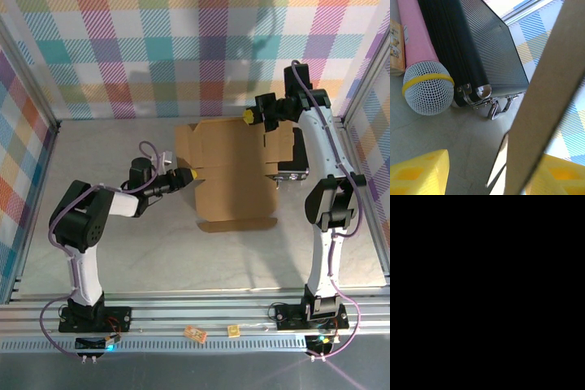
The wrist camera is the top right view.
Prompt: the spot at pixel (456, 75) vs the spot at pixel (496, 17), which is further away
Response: The spot at pixel (496, 17).

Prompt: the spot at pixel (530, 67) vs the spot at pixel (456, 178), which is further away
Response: The spot at pixel (530, 67).

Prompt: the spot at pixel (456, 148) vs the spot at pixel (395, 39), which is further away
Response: The spot at pixel (456, 148).

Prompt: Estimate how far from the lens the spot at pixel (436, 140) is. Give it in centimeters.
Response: About 18.6 centimetres.

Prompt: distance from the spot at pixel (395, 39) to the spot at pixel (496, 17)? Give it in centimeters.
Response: About 27.8 centimetres.

